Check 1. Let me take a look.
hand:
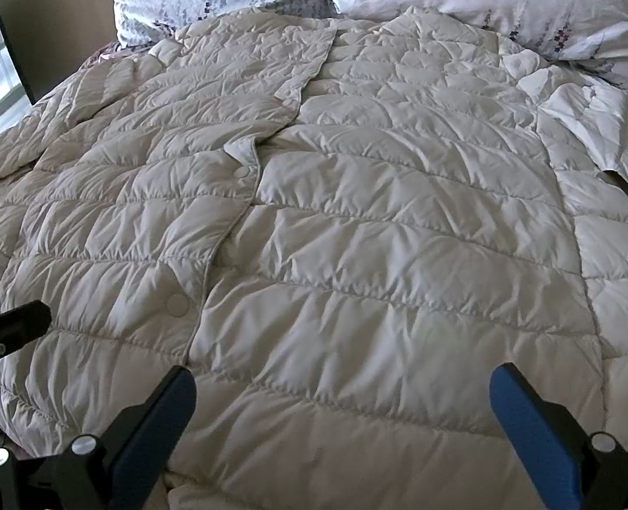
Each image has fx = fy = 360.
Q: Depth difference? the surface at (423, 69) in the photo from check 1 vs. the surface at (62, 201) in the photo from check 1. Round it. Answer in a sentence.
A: Taking the surface at (62, 201) in the photo from check 1 as the reference, the surface at (423, 69) in the photo from check 1 is farther away by 9 centimeters.
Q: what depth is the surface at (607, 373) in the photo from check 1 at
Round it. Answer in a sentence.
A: From the look of it, the surface at (607, 373) in the photo from check 1 is 13 centimeters from the camera.
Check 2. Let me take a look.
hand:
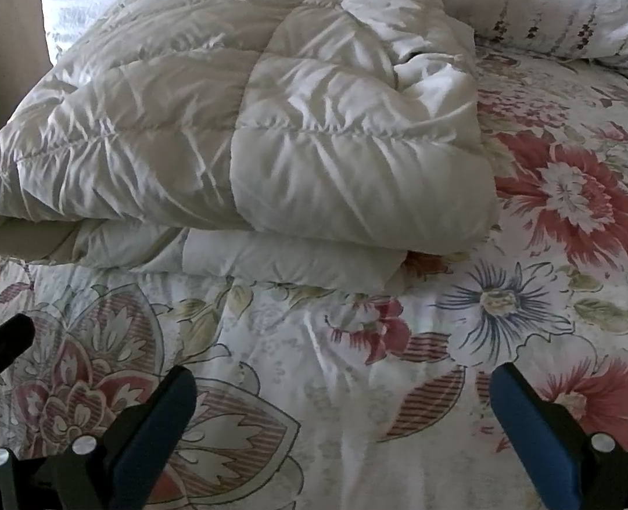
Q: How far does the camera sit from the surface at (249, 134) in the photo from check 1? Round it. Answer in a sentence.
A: The surface at (249, 134) in the photo from check 1 lies at roughly 24 centimeters from the camera.
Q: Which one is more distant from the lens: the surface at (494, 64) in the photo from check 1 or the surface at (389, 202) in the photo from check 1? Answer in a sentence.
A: Of the two, the surface at (494, 64) in the photo from check 1 and the surface at (389, 202) in the photo from check 1, the farther is the surface at (494, 64) in the photo from check 1.
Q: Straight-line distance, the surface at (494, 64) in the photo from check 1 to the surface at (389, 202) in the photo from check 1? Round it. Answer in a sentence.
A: The straight-line distance between the surface at (494, 64) in the photo from check 1 and the surface at (389, 202) in the photo from check 1 is 28 centimeters.
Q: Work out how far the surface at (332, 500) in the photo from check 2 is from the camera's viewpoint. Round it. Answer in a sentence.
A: The surface at (332, 500) in the photo from check 2 is at a depth of 10 centimeters.
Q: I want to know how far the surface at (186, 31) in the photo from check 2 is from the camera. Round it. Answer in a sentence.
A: The estimated depth of the surface at (186, 31) in the photo from check 2 from the camera is 12 centimeters.
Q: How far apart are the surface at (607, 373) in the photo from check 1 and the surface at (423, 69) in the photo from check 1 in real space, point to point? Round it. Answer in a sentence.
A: The distance of the surface at (607, 373) in the photo from check 1 from the surface at (423, 69) in the photo from check 1 is about 30 centimeters.
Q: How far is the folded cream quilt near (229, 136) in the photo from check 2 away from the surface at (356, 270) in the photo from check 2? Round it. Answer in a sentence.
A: Between the folded cream quilt near (229, 136) in the photo from check 2 and the surface at (356, 270) in the photo from check 2, the distance is 6 centimeters.
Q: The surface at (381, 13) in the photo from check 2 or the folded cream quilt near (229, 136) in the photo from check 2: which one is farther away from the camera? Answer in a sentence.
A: Depth comparison of the surface at (381, 13) in the photo from check 2 and the folded cream quilt near (229, 136) in the photo from check 2: the farther is the surface at (381, 13) in the photo from check 2.
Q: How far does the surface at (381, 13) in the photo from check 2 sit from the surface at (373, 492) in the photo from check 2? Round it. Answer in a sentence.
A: The 3D distance between the surface at (373, 492) in the photo from check 2 and the surface at (381, 13) in the photo from check 2 comes to 20 centimeters.
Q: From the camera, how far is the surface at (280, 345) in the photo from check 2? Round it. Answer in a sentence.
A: The camera sees the surface at (280, 345) in the photo from check 2 at a depth of 14 centimeters.
